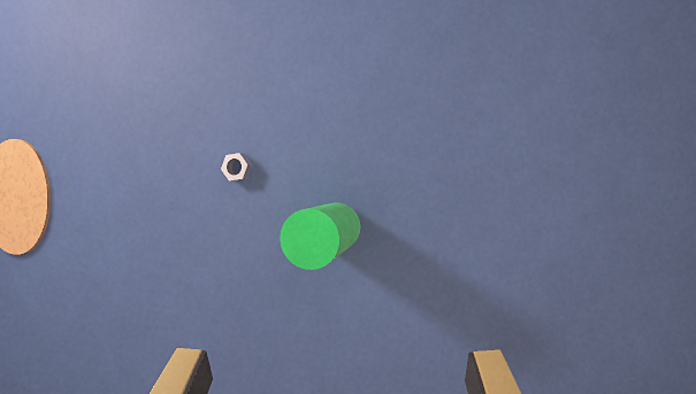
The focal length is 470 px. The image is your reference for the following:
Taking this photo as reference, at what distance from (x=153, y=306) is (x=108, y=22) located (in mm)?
213

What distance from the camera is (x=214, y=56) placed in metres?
0.294

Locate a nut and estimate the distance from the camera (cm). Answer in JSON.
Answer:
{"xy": [229, 163], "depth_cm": 28.9}

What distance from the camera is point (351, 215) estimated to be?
0.264 m

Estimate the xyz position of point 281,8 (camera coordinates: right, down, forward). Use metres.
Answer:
(-0.044, -0.121, 0.285)

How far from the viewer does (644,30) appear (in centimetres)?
24.4

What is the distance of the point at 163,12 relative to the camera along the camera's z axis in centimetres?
30.1

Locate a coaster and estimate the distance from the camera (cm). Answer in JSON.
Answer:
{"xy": [15, 197], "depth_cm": 32.7}

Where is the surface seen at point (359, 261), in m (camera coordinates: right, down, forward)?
(0.007, 0.039, 0.281)

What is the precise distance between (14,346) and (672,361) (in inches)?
20.72

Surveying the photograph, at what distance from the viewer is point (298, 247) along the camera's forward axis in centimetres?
22.1

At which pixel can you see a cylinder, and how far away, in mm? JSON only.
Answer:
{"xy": [319, 234], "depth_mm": 219}

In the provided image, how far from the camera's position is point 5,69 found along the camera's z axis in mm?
333

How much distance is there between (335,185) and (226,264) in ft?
0.292

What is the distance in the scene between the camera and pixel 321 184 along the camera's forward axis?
284 mm

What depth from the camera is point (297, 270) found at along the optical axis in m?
0.288
